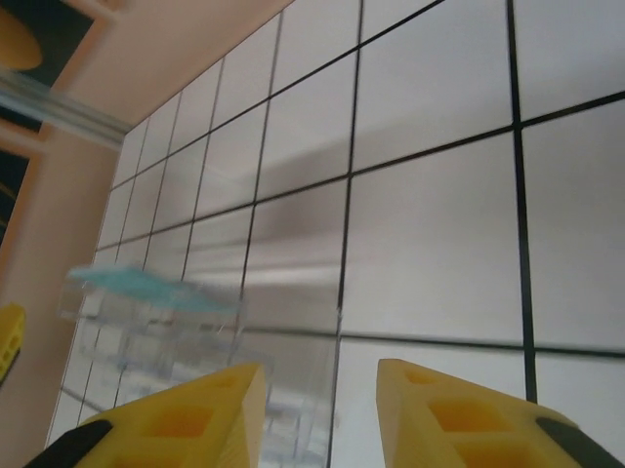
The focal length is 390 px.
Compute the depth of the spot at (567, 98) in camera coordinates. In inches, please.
6.5in.

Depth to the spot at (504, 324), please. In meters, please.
0.160m.

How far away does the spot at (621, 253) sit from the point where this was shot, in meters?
0.139m.

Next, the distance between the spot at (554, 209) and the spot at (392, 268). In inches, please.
3.1in.

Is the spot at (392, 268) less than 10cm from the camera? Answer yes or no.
No.

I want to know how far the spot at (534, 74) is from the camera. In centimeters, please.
17.8cm.

